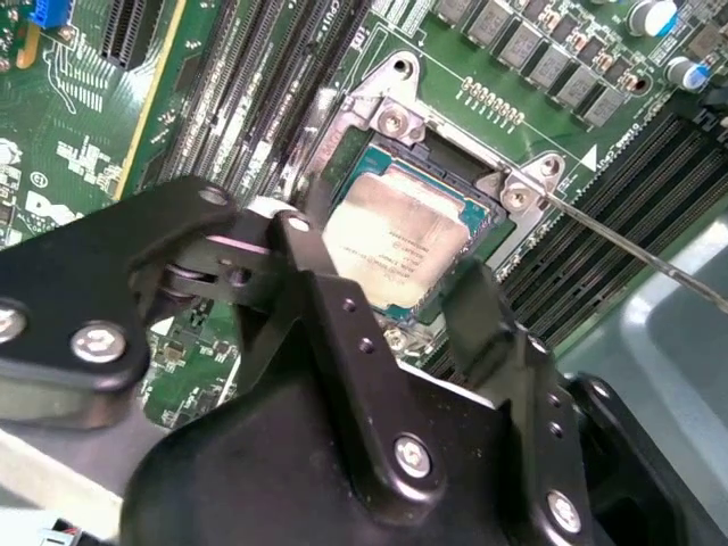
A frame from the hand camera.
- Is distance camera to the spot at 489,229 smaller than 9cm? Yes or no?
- no
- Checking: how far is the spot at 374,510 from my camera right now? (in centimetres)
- It's about 5.8cm away.
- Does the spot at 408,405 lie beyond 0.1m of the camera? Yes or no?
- no
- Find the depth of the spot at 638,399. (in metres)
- Roughly 0.153m.
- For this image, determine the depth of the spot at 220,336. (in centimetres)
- 18.1cm, roughly.
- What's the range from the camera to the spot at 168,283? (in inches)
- I'd estimate 3.8in.
